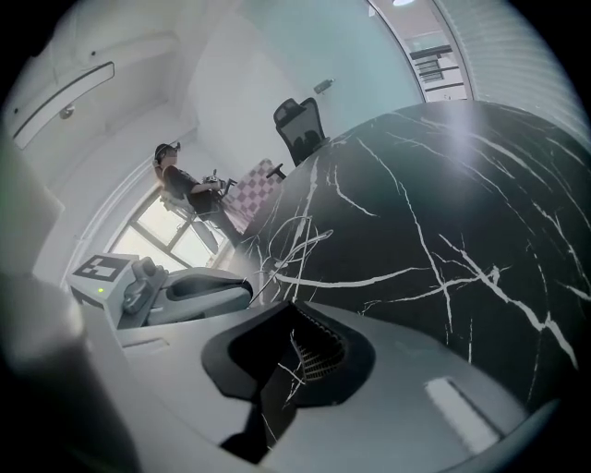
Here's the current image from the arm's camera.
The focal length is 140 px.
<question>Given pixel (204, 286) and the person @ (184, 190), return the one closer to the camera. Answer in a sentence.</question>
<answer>In the depth comparison of pixel (204, 286) and the person @ (184, 190), the closer one is pixel (204, 286).</answer>
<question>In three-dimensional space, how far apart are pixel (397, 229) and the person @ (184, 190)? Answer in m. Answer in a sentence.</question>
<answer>Going straight from pixel (397, 229) to the person @ (184, 190) covers 1.528 m.</answer>
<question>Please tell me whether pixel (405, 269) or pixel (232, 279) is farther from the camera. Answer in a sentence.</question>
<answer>Of pixel (405, 269) and pixel (232, 279), the more distant from the viewpoint is pixel (232, 279).</answer>
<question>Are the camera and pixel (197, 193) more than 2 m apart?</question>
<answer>No</answer>
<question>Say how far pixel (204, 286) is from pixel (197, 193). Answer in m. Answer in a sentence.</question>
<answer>The Euclidean distance from pixel (204, 286) to pixel (197, 193) measures 1.376 m.</answer>
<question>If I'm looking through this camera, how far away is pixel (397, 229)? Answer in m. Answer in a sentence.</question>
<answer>The distance from the camera to pixel (397, 229) comes out to 0.122 m.</answer>
